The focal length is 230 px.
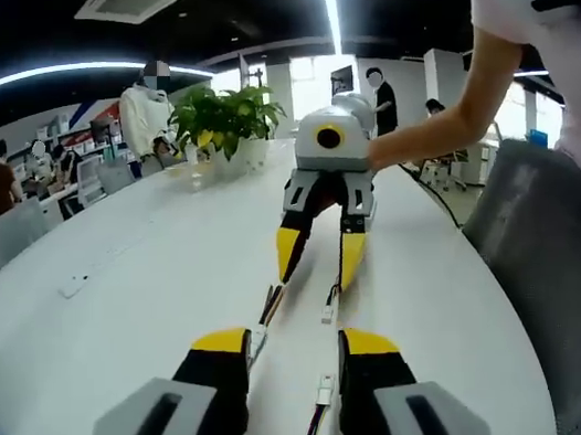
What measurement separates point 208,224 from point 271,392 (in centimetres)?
32.9

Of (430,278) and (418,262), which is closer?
(430,278)

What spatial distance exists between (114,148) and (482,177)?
586.6 cm

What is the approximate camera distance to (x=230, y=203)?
501 mm

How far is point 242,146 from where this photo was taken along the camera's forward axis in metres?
0.670

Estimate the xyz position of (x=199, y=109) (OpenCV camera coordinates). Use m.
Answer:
(-0.270, -0.316, 0.595)

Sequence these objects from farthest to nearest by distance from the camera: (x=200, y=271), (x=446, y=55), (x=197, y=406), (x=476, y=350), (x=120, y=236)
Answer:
(x=446, y=55) > (x=120, y=236) > (x=200, y=271) > (x=476, y=350) > (x=197, y=406)

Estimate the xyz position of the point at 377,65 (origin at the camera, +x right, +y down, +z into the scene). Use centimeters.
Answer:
(175.0, -315.1, 380.5)

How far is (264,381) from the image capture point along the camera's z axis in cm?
14.0

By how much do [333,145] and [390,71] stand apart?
5.036 m

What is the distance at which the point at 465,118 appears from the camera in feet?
0.898

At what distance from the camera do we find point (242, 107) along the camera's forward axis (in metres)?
0.618

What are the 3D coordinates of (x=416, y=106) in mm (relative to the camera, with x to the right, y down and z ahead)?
(2583, -2315, 3887)

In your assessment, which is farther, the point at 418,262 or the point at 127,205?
the point at 127,205

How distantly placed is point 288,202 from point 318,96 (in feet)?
15.841

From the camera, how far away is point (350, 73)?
2.280 m

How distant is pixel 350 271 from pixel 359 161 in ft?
0.375

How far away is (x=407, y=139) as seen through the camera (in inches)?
11.66

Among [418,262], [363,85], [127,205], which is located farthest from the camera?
[363,85]

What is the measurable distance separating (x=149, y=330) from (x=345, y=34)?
4.754 m

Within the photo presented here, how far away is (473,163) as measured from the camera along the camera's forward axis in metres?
2.571

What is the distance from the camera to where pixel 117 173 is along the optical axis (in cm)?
196.7
